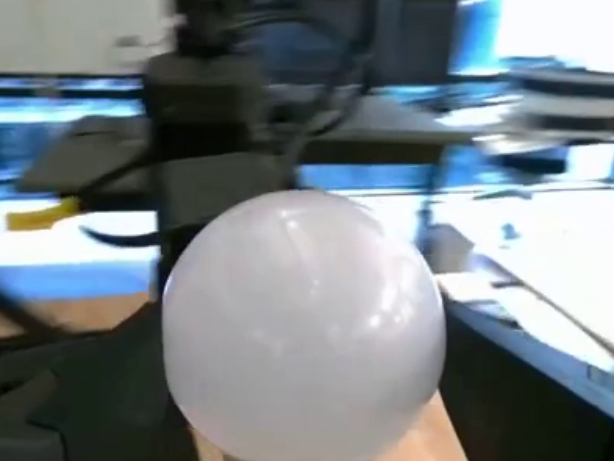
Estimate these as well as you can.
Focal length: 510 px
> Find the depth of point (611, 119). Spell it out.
Two hundred twelve centimetres.
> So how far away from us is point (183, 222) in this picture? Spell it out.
Eighteen centimetres.
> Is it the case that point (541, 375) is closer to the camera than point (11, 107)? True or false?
True.
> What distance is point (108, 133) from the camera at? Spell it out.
One hundred two centimetres.
